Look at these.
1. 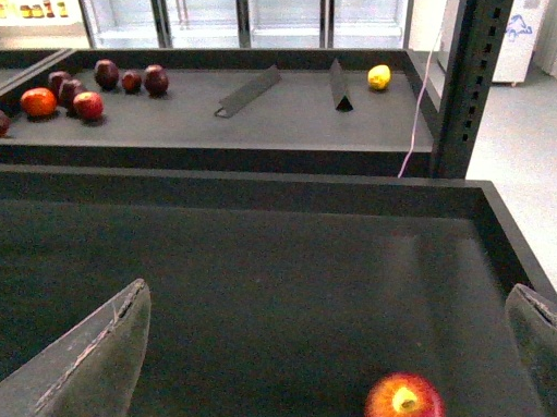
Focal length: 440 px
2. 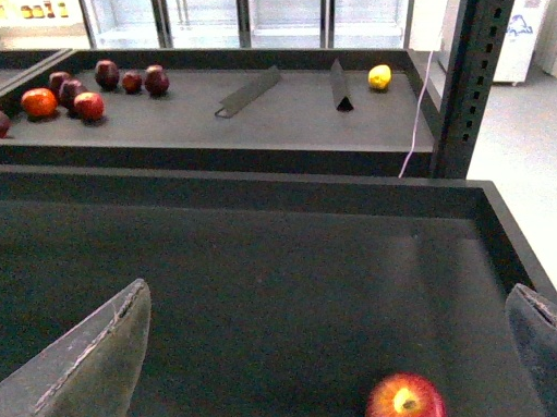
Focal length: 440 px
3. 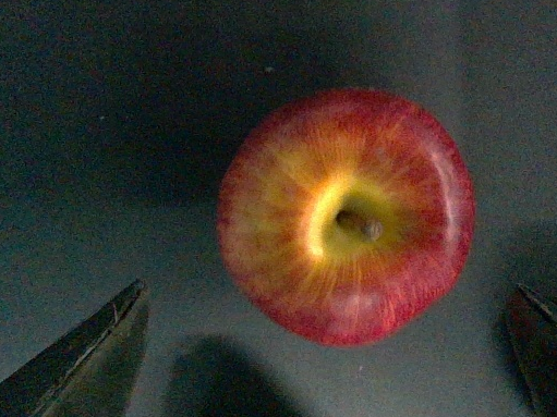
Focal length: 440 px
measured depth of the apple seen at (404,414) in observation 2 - 41.7 cm
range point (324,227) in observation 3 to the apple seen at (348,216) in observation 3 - 0.7 cm
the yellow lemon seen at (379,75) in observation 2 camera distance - 130.6 cm
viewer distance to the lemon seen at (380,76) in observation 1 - 130.6 cm
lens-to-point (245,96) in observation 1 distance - 128.2 cm
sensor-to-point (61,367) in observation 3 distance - 7.2 cm
